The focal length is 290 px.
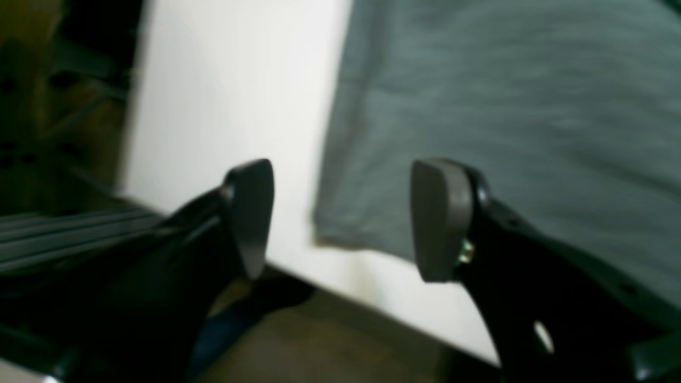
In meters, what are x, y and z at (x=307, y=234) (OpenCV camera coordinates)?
(-0.029, 0.030, 0.214)

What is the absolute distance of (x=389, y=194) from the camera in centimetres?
19.7

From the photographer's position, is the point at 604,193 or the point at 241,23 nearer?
the point at 604,193

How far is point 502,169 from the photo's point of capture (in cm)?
18.3

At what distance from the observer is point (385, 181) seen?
0.649 feet

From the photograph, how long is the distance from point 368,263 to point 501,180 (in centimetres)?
10.2

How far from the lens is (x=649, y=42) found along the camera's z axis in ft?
0.53

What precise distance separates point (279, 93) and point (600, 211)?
0.23 m

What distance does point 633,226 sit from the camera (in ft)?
0.54

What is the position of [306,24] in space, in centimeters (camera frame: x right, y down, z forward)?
(-3.0, -13.1, 22.1)

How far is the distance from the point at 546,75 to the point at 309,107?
0.16 m

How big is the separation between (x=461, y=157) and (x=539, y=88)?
2.41 inches

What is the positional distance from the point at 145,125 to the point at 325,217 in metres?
0.19

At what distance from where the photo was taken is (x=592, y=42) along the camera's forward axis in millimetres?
170

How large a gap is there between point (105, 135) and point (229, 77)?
4.333 ft

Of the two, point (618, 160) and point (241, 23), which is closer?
point (618, 160)

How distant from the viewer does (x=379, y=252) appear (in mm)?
200

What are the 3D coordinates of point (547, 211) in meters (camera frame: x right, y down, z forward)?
(0.123, 0.010, 0.176)

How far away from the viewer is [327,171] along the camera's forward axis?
20.9 centimetres

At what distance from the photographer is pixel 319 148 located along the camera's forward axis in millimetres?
214
